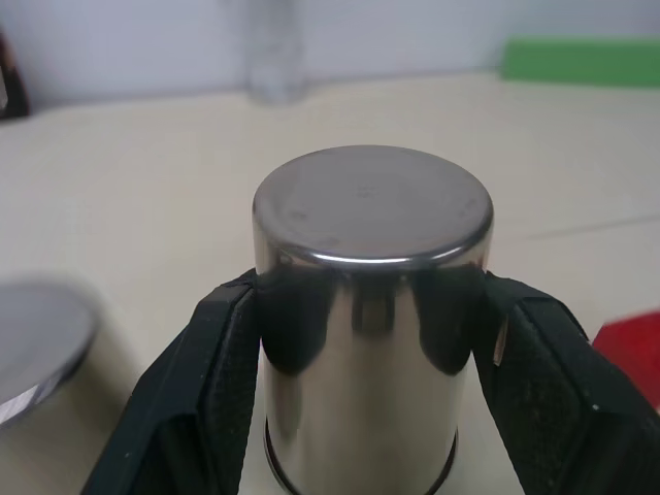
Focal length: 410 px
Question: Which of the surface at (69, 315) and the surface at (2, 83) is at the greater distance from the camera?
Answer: the surface at (2, 83)

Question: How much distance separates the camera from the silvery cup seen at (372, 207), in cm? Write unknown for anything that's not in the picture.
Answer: approximately 8.4 cm

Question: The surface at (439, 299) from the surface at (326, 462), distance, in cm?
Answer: approximately 4.8 cm

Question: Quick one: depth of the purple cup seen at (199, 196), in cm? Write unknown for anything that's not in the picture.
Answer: unknown

